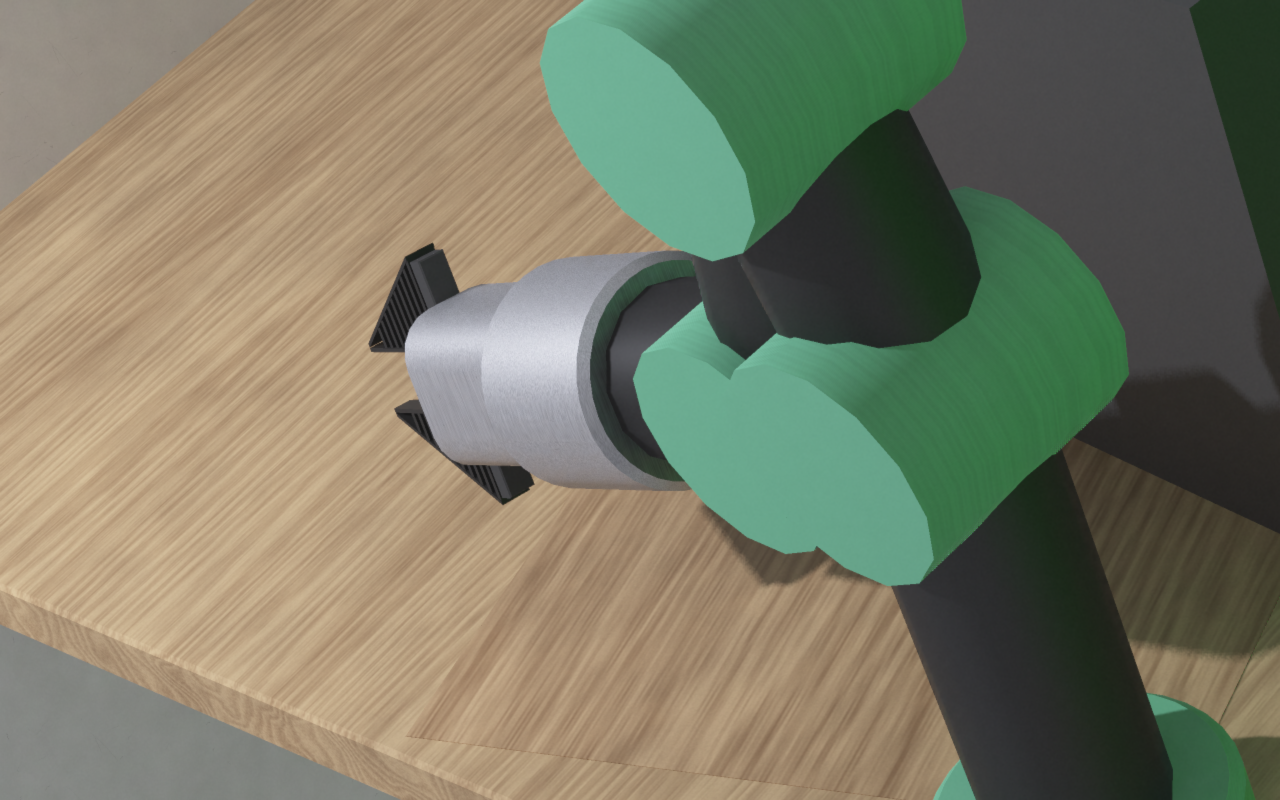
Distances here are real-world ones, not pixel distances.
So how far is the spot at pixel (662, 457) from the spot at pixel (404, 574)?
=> about 0.25 m
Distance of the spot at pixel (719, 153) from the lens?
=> about 0.86 m
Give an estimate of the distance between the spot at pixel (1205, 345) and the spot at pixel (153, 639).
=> about 0.43 m
